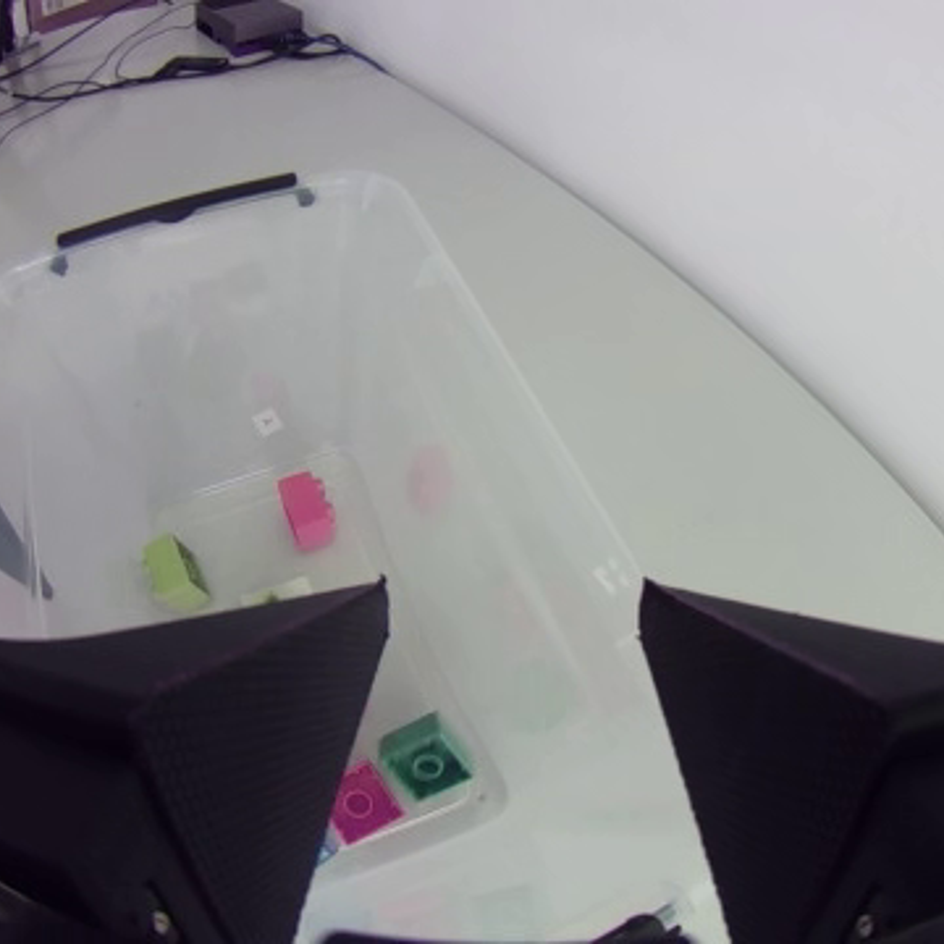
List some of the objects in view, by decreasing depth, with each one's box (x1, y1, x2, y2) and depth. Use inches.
pink toy block: [278, 472, 336, 551]; 11.6 in
lime green toy block: [142, 535, 210, 611]; 10.1 in
lime green toy block: [380, 713, 472, 800]; 9.6 in
pink toy block: [330, 760, 404, 844]; 8.9 in

